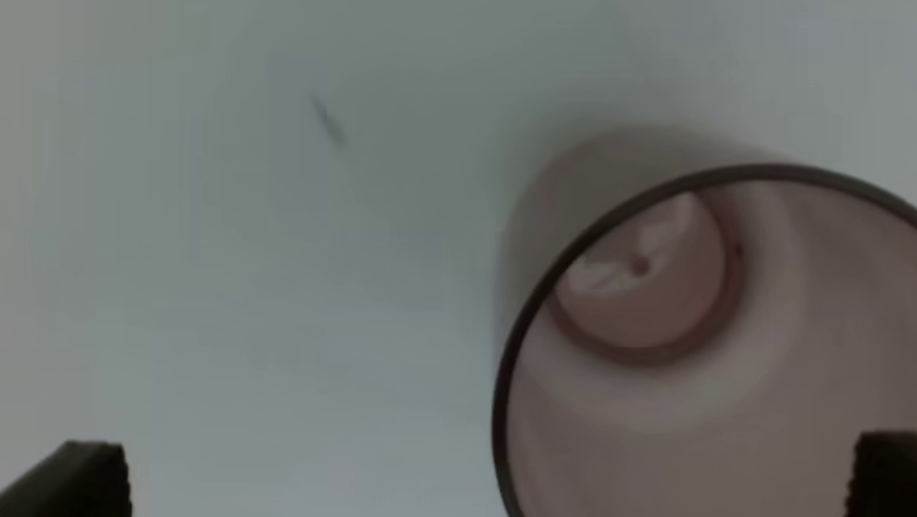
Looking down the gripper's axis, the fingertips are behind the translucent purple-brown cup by 4.3 in.
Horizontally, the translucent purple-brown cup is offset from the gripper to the right.
